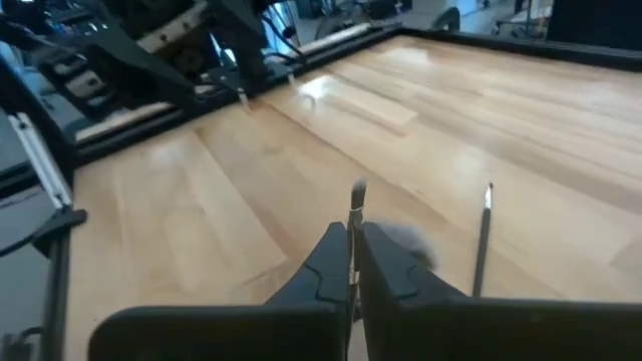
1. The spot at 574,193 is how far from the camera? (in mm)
Around 297 mm.
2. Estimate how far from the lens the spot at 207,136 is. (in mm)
Around 534 mm.
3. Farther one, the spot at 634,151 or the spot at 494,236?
The spot at 634,151.
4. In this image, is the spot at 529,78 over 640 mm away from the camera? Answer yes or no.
No.
